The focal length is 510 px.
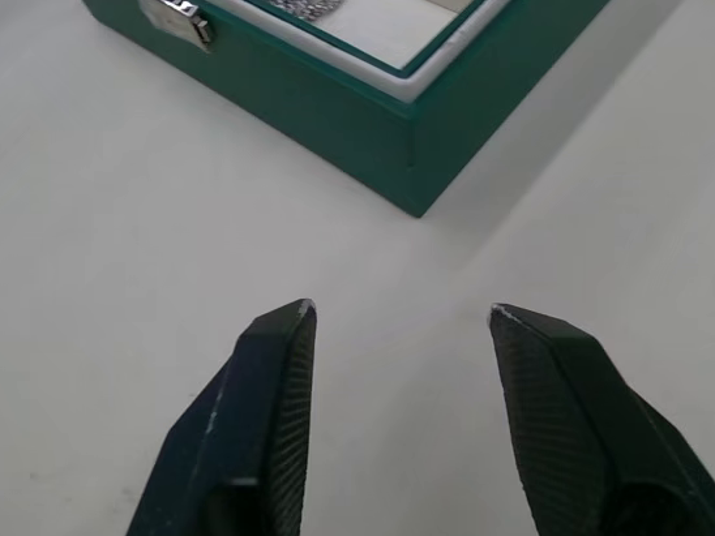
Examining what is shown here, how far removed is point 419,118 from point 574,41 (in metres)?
0.119

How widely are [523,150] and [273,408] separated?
0.171 meters

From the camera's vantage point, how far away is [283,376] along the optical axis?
0.067m

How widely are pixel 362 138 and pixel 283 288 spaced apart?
0.061 m

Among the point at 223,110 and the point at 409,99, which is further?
the point at 223,110

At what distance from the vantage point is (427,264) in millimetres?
185

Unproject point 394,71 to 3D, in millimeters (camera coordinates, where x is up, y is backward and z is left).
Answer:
(57, -147, -11)

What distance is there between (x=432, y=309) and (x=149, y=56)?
0.197 meters

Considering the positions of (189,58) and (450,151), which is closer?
(450,151)

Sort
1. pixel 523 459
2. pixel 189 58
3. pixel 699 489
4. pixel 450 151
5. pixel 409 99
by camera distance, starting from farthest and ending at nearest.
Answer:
pixel 189 58
pixel 450 151
pixel 409 99
pixel 523 459
pixel 699 489

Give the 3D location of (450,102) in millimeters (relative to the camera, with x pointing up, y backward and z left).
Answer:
(51, -157, -29)

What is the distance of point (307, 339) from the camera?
8.7 cm

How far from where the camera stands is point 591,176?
19.1 centimetres

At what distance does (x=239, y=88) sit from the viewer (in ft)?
0.706

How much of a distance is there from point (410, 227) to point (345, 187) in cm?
3.3

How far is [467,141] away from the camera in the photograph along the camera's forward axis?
7.34 inches

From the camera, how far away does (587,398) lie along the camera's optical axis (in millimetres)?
64

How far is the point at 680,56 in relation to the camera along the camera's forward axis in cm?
21.0

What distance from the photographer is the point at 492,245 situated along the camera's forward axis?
185mm

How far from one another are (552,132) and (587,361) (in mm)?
157

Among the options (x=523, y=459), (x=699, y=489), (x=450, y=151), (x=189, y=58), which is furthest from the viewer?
(x=189, y=58)

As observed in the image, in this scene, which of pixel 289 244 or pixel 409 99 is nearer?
pixel 409 99

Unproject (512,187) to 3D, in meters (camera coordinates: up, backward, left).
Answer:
(0.031, -0.195, -0.059)
